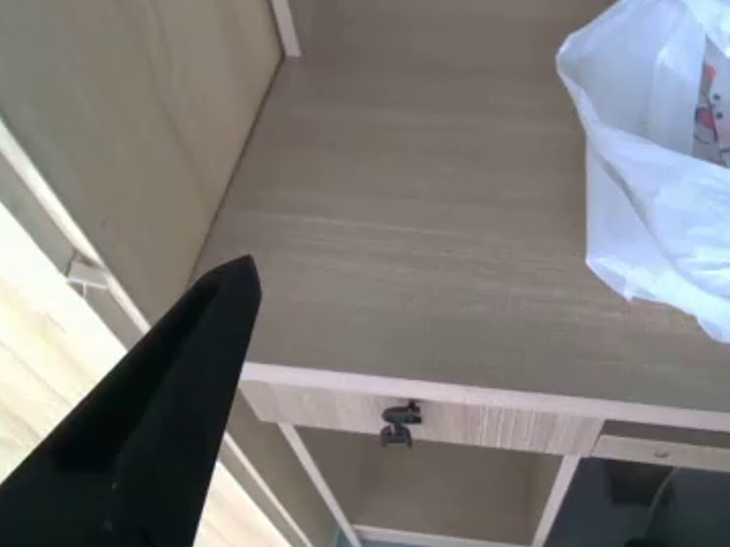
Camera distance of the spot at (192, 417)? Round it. 10 centimeters
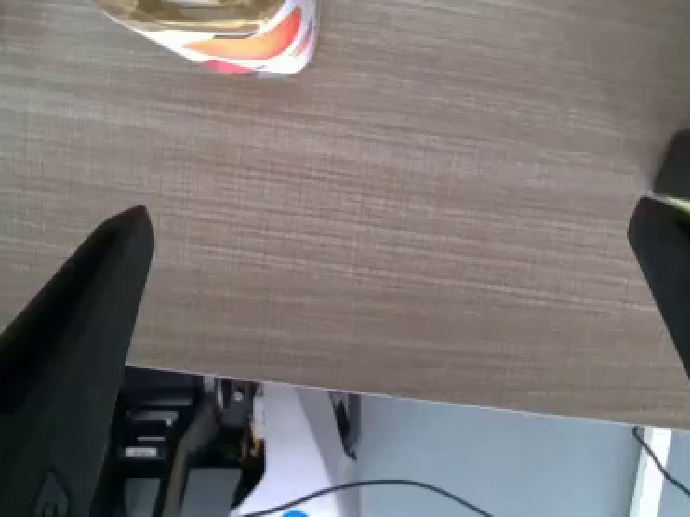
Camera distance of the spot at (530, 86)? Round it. 29 centimeters
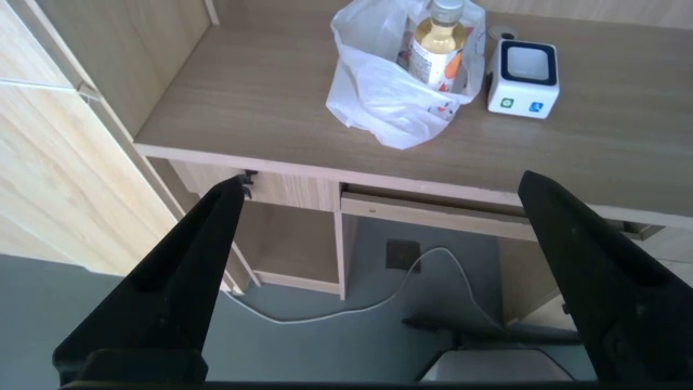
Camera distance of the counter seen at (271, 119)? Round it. 56 centimeters
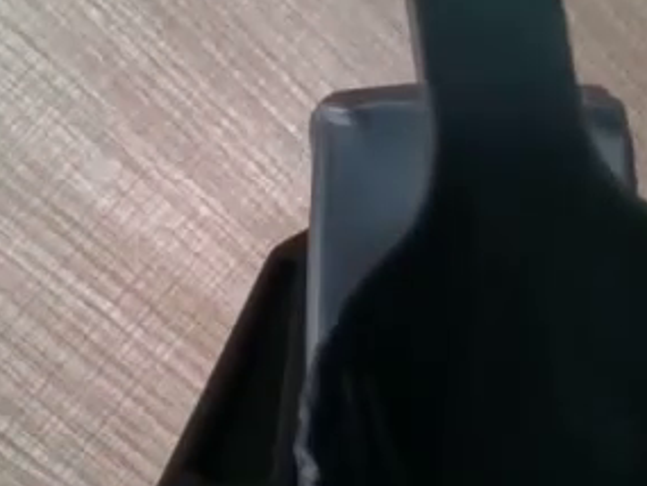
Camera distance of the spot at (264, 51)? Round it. 17 centimeters
